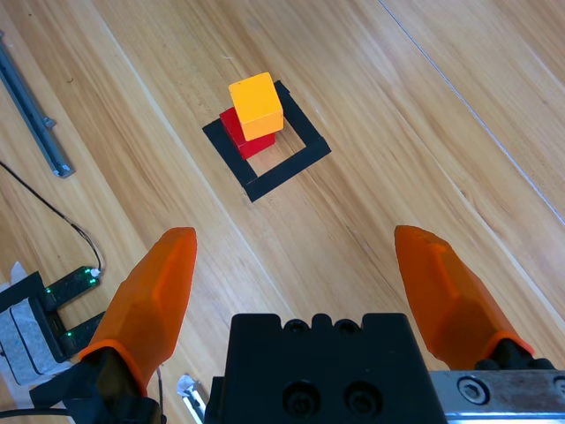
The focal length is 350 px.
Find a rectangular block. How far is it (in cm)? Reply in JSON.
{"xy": [250, 147], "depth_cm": 36.0}
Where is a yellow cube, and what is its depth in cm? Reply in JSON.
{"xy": [258, 105], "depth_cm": 29.8}
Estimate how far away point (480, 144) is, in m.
0.372
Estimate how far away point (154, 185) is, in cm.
37.3
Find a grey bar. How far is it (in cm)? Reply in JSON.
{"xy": [40, 124], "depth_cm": 37.2}
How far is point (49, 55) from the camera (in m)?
0.401
